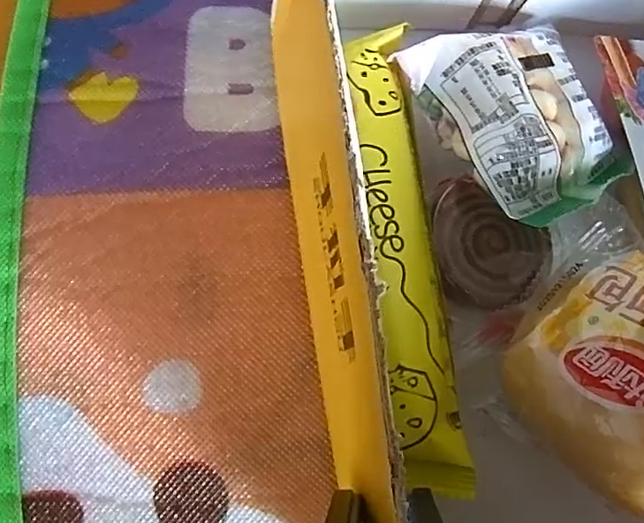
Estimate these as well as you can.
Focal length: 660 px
The spot at pixel (556, 51) appears at a camera distance of 8 in.
Measured in 3D, the distance from the spot at pixel (10, 519) to the spot at pixel (488, 51) is 8 in.
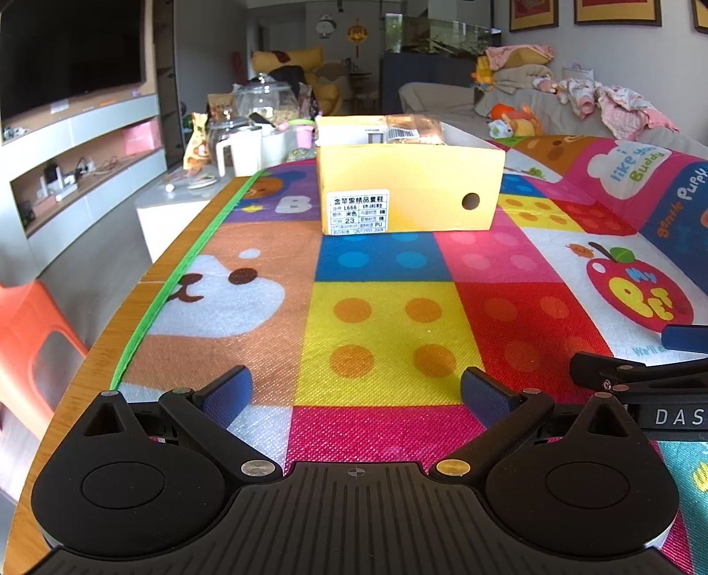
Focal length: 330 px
The spot at pixel (124, 407) appears at a camera distance of 3 in.
Measured in 3D, the distance from the spot at pixel (222, 78) to the spot at pixel (445, 351) is 186 in.
